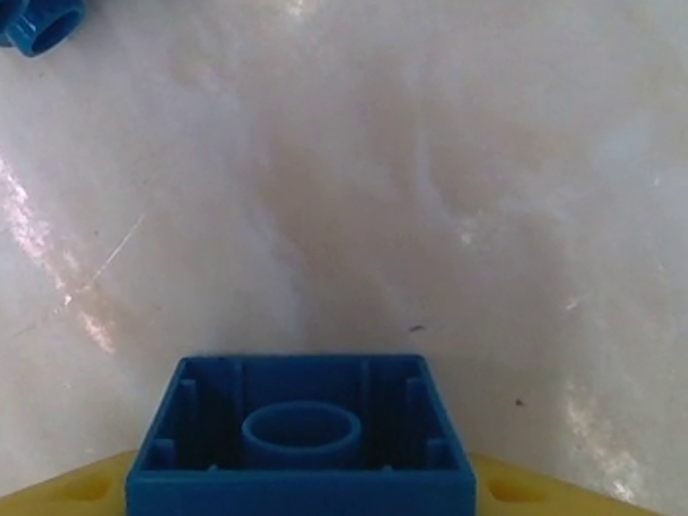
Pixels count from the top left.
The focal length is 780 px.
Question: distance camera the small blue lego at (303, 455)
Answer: The small blue lego at (303, 455) sits about 7.8 centimetres away.

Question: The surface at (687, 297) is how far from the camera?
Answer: Roughly 10.0 centimetres from the viewpoint.

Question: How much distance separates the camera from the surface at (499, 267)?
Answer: About 10.0 centimetres.

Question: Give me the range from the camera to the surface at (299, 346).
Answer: Looks like 10.2 centimetres.

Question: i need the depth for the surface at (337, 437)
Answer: Approximately 8.6 centimetres.

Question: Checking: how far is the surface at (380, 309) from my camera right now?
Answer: It's about 10.1 centimetres away.

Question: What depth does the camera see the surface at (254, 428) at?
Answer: The camera is 8.6 centimetres from the surface at (254, 428).

